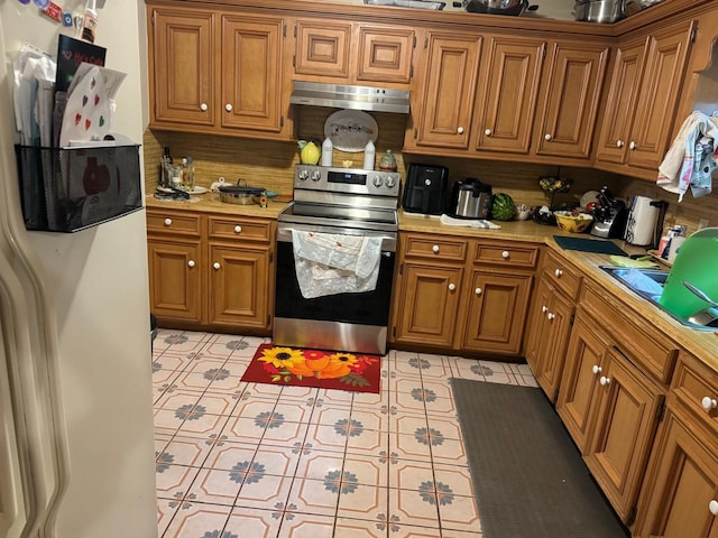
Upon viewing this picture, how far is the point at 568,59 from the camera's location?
307cm

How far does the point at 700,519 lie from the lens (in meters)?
1.46

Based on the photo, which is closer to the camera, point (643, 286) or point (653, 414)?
point (653, 414)

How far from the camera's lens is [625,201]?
336 centimetres

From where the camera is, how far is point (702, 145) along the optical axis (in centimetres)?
212

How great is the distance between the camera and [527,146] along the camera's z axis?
3.20m

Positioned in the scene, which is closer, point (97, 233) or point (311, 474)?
point (97, 233)

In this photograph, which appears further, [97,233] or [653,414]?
[653,414]

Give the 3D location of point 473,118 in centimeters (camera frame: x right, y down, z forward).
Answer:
(72, -95, 317)

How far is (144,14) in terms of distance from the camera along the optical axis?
328 centimetres

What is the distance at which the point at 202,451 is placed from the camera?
2.23 meters

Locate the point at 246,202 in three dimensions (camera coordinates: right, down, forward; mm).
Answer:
(-725, -429, 3252)

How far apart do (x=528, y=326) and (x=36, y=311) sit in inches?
114

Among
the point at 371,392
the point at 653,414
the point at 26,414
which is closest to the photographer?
the point at 26,414

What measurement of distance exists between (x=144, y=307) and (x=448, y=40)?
2573 mm

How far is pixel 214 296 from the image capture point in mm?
3268

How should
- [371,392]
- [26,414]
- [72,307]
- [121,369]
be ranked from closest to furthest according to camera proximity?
[26,414]
[72,307]
[121,369]
[371,392]

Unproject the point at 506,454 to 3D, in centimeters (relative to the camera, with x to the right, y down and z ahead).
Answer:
(69, 87, 238)

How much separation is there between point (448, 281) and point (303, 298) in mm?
904

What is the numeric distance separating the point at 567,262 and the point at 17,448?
8.20ft

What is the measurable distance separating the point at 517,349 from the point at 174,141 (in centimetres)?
277

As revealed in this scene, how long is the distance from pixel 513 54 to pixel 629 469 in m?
2.38

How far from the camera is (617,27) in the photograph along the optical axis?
2934 mm
